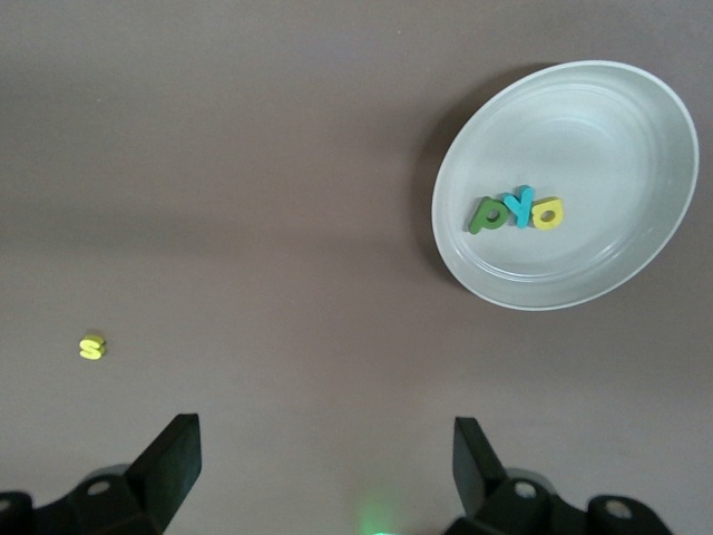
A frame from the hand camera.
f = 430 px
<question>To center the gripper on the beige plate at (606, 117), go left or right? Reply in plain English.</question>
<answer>Right, as far as I can tell.</answer>
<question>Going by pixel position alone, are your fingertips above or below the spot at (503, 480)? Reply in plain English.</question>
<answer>The fingertips appear above the spot at (503, 480) in the image.</answer>
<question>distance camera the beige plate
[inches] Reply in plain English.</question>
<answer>That's 12.4 inches.</answer>
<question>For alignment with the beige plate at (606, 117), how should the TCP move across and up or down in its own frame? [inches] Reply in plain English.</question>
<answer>Go 7.6 inches right and 6.0 inches up.</answer>
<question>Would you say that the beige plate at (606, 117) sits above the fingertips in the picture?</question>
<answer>Yes.</answer>
